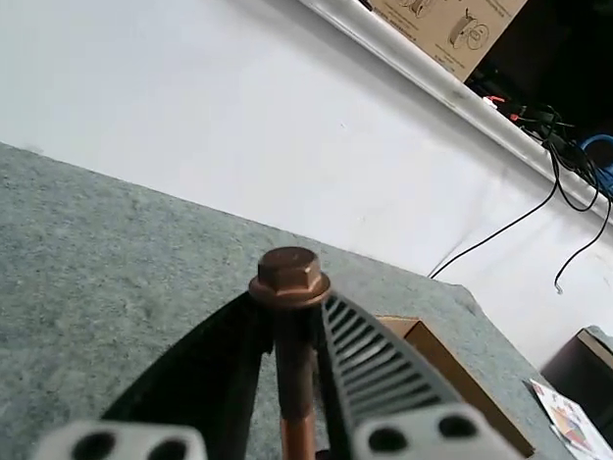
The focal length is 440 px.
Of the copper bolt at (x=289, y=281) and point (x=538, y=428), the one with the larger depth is point (x=538, y=428).
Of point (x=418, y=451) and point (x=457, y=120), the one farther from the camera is point (x=457, y=120).
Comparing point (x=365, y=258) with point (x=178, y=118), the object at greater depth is point (x=365, y=258).
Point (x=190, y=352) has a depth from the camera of 0.101 meters.
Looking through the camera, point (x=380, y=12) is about 0.551 meters away.
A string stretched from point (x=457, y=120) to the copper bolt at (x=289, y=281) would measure 0.533 meters.
